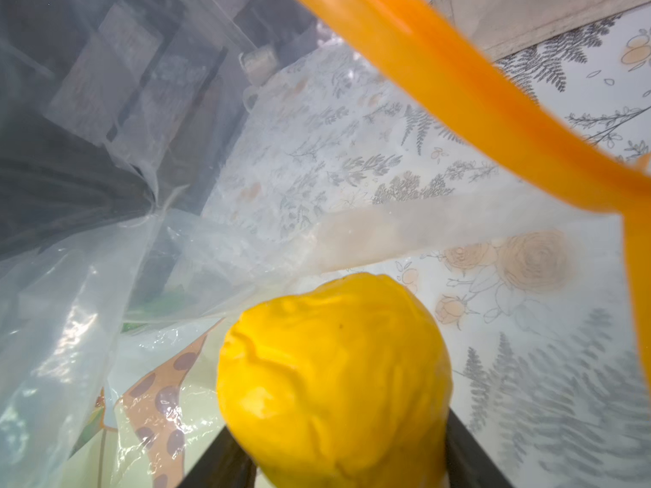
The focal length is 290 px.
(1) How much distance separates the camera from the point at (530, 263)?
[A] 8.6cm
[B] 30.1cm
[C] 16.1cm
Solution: [C] 16.1cm
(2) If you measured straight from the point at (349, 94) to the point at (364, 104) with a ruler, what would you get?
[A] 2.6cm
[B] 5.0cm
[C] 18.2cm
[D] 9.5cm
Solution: [B] 5.0cm
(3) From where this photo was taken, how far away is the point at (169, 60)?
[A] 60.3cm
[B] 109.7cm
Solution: [A] 60.3cm
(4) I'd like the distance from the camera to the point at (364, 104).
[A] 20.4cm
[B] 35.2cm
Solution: [B] 35.2cm
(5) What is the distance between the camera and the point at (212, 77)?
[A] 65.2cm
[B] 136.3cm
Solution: [A] 65.2cm
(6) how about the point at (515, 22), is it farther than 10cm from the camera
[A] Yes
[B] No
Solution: [A] Yes
